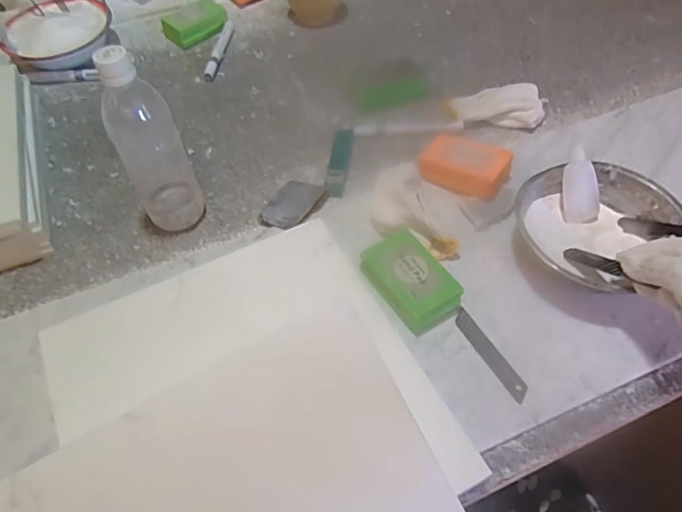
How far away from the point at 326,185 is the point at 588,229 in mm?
293

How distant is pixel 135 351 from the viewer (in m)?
0.444

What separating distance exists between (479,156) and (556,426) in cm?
29.9

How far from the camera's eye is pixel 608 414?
0.450 metres

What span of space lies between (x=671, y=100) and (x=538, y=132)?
0.179 m

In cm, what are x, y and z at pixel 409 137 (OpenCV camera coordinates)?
(8.9, -15.4, 65.7)

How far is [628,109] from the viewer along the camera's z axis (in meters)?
0.672

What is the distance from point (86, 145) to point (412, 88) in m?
0.460

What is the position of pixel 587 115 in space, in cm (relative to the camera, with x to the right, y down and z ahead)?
(32.8, -18.7, 68.0)

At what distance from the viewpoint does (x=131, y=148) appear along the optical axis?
1.585 ft

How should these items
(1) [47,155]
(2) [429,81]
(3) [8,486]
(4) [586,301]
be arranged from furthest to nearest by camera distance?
(2) [429,81], (1) [47,155], (4) [586,301], (3) [8,486]

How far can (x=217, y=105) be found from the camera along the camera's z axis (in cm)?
71.1

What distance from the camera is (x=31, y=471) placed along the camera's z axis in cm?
32.3

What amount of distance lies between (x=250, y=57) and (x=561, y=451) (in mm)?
675

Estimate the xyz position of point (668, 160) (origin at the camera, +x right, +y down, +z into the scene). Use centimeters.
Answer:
(39.6, -11.5, 62.2)

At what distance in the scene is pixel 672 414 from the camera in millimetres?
1137

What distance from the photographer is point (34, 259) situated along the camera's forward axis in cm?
54.9

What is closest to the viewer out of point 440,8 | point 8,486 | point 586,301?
point 8,486

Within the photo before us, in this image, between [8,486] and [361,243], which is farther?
[361,243]

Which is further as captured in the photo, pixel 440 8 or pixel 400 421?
pixel 440 8

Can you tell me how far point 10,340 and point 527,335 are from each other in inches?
19.95

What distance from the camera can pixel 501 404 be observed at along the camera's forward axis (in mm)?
444

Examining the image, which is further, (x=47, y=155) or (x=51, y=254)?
(x=47, y=155)
